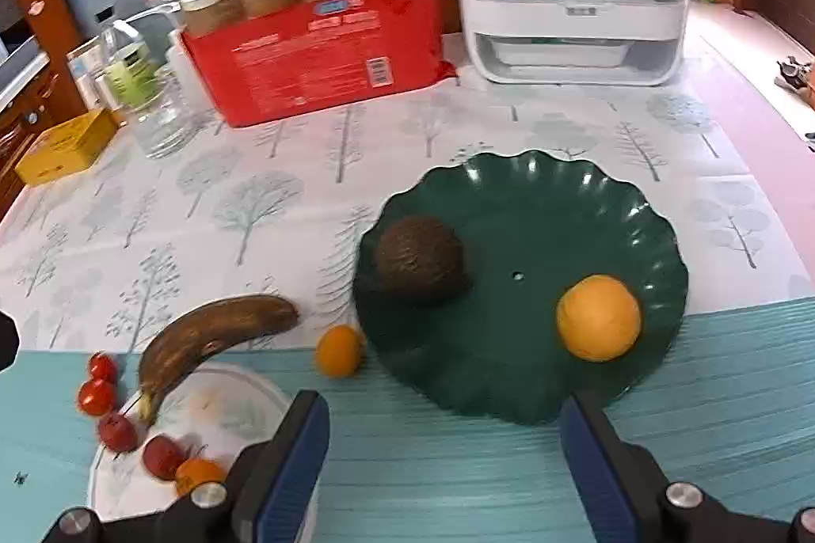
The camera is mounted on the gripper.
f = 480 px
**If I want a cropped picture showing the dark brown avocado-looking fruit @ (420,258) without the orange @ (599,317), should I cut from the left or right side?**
right

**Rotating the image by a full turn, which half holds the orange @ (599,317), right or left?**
right

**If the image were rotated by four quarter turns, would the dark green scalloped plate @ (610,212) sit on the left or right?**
right

